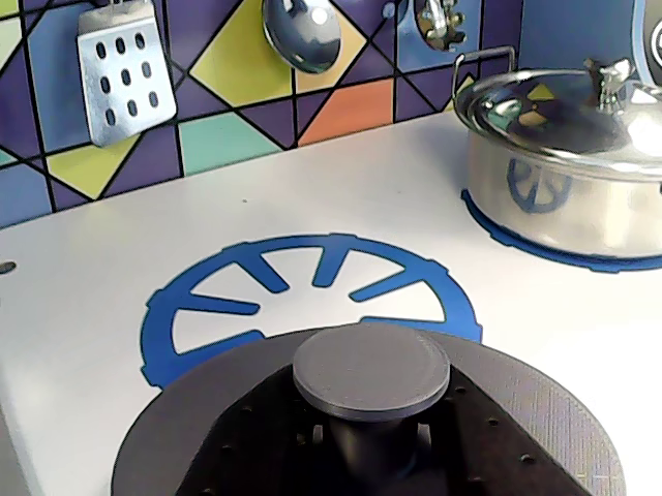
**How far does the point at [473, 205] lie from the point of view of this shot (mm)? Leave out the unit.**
277

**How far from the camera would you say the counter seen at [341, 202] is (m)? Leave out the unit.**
0.277

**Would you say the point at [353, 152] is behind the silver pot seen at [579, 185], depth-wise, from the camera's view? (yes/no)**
yes

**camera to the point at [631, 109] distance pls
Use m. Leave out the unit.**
0.244

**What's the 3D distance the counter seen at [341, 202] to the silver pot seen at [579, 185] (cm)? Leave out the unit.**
9.7

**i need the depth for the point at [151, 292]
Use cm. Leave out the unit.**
21.4

